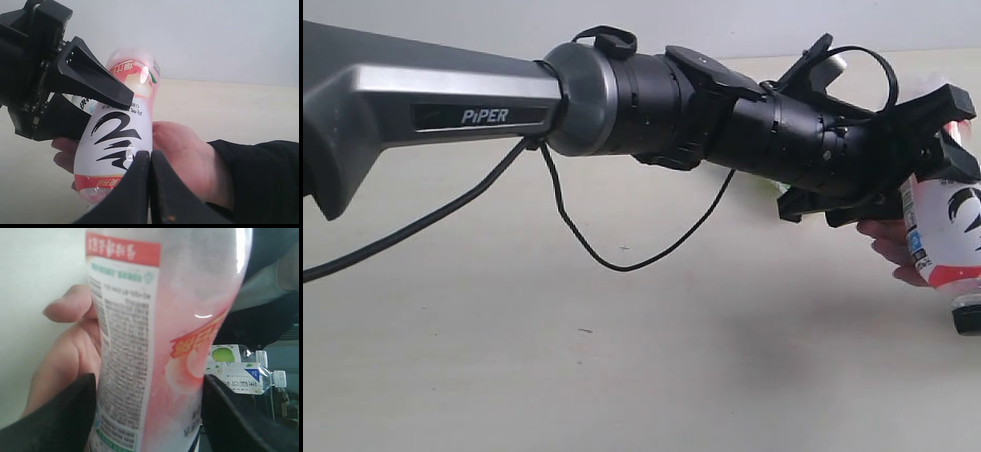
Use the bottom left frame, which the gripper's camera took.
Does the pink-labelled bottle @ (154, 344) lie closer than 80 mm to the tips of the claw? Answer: yes
